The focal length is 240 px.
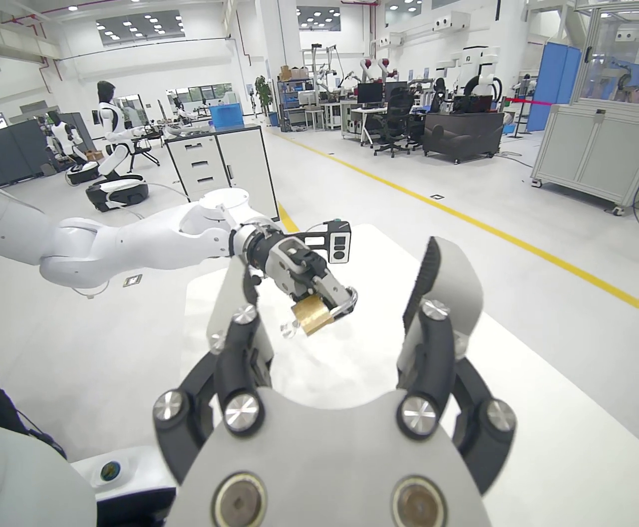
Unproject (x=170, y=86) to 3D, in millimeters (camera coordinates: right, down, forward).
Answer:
(-4096, -4550, 6030)

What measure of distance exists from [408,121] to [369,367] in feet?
16.199

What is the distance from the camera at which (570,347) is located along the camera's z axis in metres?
1.035

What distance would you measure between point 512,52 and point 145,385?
9.523m

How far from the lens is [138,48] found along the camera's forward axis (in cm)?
544.1

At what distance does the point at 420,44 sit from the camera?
19.882ft

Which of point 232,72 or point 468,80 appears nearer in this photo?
point 468,80

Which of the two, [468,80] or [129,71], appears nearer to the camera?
[468,80]

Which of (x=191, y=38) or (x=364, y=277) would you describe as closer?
(x=364, y=277)

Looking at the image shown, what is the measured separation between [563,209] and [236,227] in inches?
116.38

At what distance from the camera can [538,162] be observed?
93.13 inches

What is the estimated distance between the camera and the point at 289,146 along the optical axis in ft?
18.270

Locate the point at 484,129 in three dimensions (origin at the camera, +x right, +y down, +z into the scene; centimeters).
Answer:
(238.7, -181.0, 330.5)

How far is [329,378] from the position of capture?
1.342 feet

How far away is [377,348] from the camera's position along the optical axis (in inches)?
17.46

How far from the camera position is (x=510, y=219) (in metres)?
2.025

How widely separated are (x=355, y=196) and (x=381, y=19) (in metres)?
6.563
